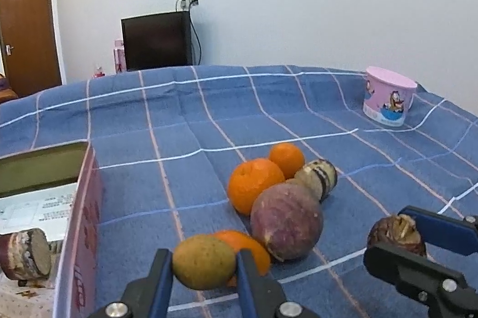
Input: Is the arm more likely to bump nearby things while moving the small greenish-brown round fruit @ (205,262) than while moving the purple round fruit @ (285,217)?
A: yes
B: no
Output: B
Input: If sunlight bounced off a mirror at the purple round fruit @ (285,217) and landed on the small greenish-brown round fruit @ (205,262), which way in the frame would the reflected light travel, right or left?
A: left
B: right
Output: A
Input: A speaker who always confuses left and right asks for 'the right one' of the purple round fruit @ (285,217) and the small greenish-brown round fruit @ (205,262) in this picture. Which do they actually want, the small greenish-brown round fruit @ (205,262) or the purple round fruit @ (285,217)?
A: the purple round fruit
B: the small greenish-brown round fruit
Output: B
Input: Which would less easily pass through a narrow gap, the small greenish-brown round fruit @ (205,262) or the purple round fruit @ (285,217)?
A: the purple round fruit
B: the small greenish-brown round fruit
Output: A
